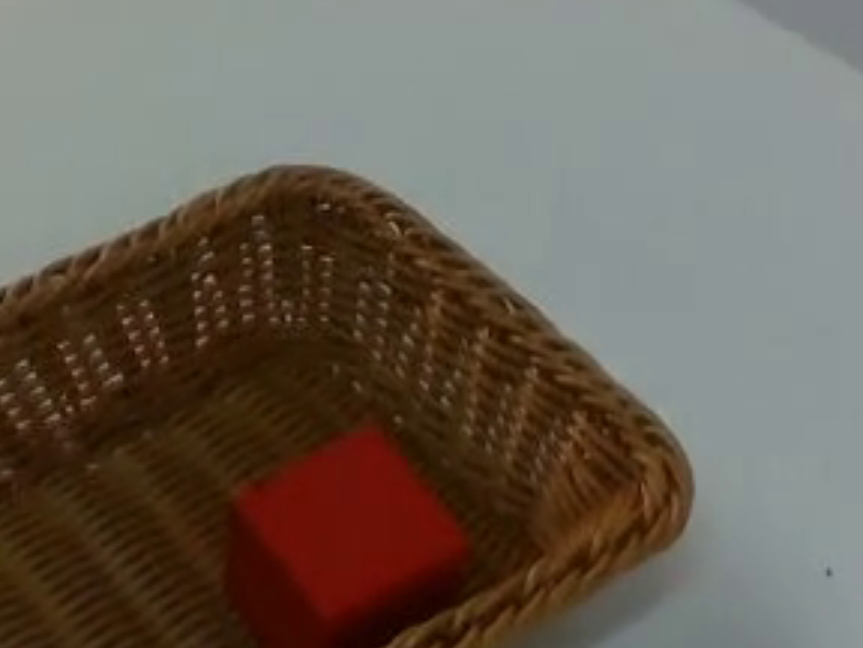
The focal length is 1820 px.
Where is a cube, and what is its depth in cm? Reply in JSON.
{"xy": [346, 553], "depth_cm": 49.9}
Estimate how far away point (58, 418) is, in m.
0.588
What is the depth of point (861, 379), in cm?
63.9
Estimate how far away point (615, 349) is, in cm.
64.8
